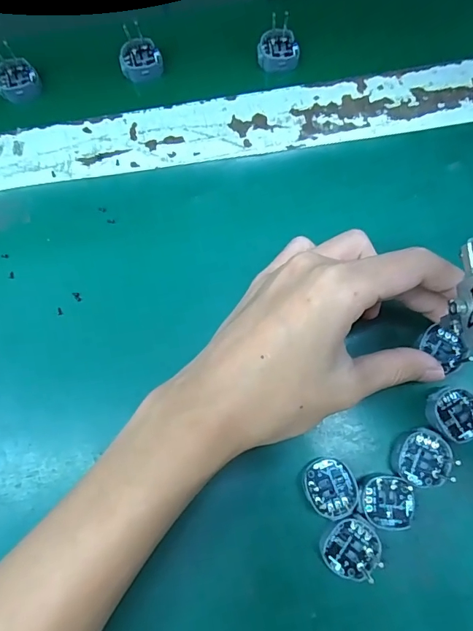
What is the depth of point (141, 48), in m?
0.29
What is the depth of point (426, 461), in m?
0.22
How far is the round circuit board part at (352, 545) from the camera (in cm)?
21.0
